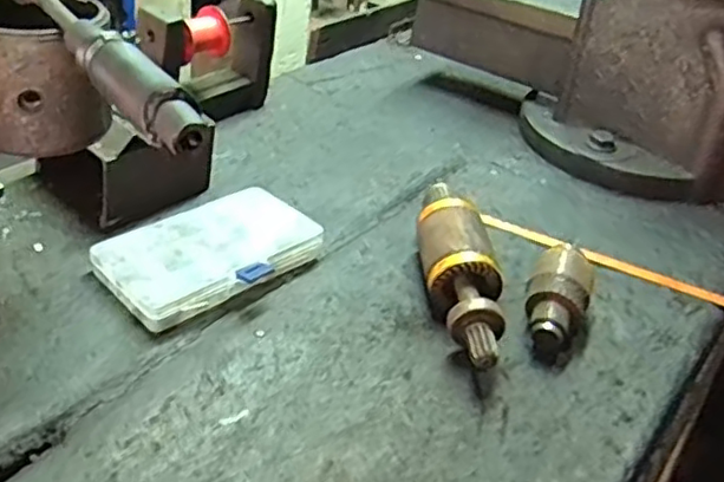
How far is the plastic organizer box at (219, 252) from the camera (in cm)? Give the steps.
Edge pixels: (112, 294), (311, 219)
Actual size ~ 17.7 cm
Size in pixels = sqrt((311 - 112)**2 + (294 - 219)**2) = 213 px
Focal length ~ 740 px
Depth = focal length * actual size / size in pixels = 740 * 17.7 / 213 = 61.5 cm
